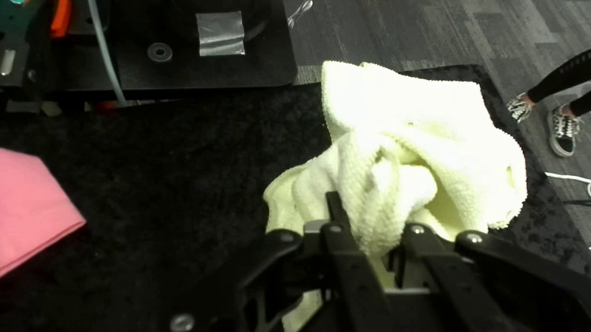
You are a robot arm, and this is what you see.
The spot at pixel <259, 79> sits 10 inches from the camera.
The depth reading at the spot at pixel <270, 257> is 4 inches.
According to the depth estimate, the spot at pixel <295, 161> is 9 inches from the camera.
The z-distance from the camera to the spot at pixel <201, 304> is 3 inches.
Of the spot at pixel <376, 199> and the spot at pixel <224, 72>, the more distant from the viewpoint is the spot at pixel <224, 72>.
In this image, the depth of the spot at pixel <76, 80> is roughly 8 inches.
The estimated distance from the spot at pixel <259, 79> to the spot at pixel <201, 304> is 8 inches.
